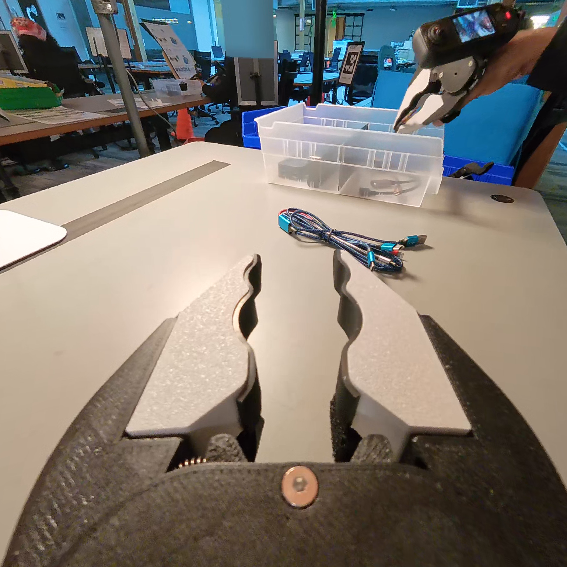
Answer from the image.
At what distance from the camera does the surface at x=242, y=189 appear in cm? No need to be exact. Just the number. 52
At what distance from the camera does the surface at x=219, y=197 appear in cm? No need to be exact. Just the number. 49
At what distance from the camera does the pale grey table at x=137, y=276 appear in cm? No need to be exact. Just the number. 32
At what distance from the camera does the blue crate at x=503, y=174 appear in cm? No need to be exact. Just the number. 69
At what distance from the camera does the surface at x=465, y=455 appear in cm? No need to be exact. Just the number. 6
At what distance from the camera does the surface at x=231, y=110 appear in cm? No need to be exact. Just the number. 275
